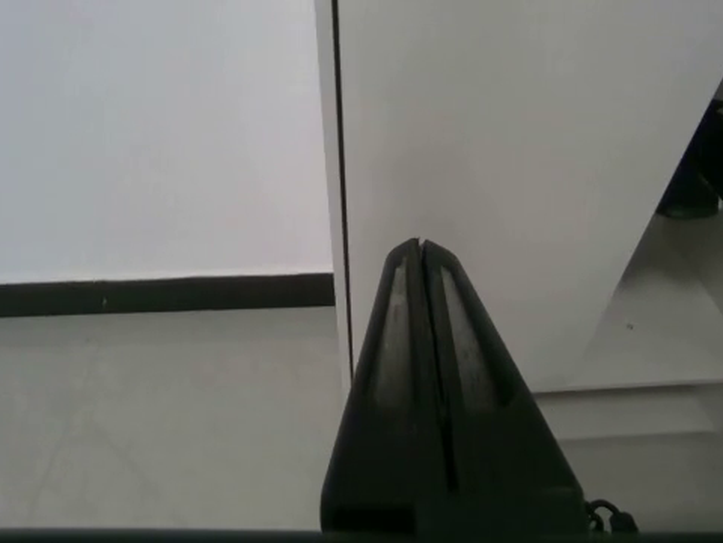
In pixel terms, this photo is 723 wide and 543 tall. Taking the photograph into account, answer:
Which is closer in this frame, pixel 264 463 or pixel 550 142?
pixel 550 142

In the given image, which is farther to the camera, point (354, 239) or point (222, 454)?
point (222, 454)

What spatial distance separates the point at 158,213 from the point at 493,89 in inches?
23.33

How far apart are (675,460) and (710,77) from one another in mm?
606

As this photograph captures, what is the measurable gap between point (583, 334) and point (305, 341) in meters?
0.476

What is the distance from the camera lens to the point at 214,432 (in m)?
0.747

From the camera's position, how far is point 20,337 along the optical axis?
87.1cm

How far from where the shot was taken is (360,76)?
1.025ft

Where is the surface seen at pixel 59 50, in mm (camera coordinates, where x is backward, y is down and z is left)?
(-599, -263, 360)

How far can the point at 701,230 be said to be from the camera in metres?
0.729

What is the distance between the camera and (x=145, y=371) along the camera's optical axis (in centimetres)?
82.0

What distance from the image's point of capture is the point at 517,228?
0.414m

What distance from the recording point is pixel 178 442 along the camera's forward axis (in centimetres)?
73.8

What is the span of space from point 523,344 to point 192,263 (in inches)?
22.04

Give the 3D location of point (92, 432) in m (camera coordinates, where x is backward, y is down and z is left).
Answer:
(-0.751, 0.242, 0.405)

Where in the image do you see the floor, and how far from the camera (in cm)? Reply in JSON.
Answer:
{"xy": [98, 408], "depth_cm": 77.8}

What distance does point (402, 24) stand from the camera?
0.293 meters

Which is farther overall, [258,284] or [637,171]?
[258,284]
